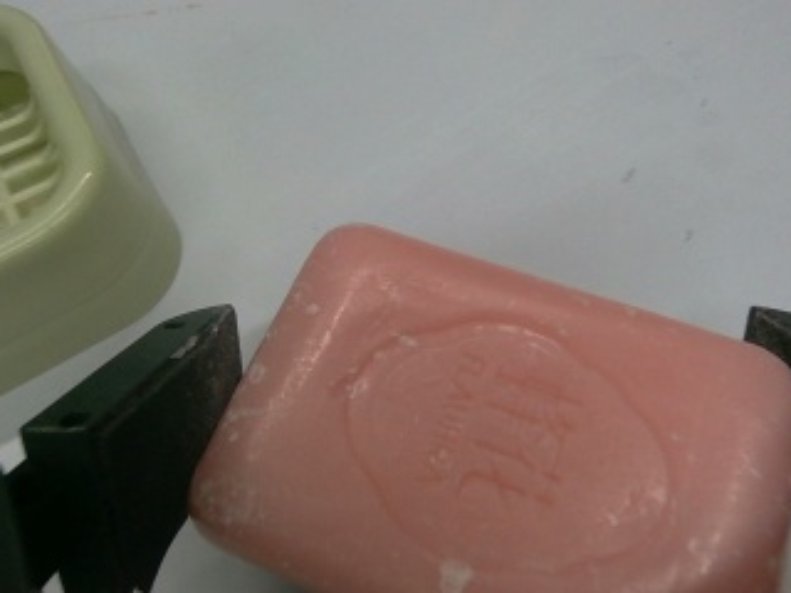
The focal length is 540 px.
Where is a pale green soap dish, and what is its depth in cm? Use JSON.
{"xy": [45, 248], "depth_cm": 10.1}
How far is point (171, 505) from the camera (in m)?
0.069
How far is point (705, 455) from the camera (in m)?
0.064
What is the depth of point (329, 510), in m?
0.065
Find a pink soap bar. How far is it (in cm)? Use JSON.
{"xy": [495, 436], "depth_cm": 6.7}
